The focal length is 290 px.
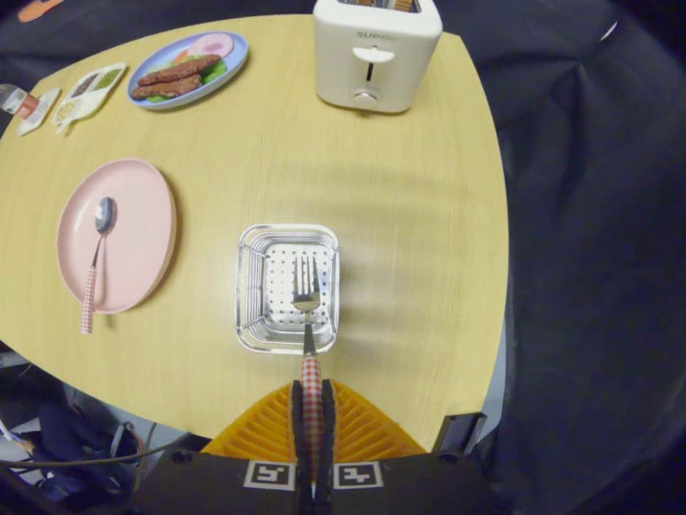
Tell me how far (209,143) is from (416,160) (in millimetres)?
259

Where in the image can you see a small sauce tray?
[89,93]

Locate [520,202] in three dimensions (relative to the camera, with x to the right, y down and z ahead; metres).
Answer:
(0.559, -0.196, 0.771)

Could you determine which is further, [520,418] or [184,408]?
[520,418]

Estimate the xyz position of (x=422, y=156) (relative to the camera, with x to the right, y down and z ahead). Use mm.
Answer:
(99, -142, 330)

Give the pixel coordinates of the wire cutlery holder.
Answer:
(254, 289)

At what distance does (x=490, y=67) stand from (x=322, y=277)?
75.5 cm

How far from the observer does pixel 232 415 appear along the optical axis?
0.27 meters

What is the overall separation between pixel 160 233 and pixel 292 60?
349 millimetres

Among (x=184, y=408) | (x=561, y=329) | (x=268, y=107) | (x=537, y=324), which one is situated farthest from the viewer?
(x=537, y=324)

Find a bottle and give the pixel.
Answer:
(9,96)

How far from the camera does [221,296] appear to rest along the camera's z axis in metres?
0.29

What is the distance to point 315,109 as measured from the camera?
13.03 inches

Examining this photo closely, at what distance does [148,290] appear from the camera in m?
0.26

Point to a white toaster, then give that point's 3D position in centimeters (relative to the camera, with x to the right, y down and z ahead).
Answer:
[374, 46], at (3.4, -22.6, 19.9)

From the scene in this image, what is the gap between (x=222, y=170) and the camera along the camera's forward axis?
30.7cm

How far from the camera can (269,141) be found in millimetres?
318

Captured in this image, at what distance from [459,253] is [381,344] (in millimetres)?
144

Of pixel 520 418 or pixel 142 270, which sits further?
pixel 520 418

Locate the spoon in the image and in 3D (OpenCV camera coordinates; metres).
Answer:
(96, 257), at (-0.303, 0.000, 0.262)

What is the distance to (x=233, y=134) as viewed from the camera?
316mm

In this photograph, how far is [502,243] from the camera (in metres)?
0.32

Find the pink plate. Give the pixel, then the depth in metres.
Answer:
(141, 227), 0.283 metres
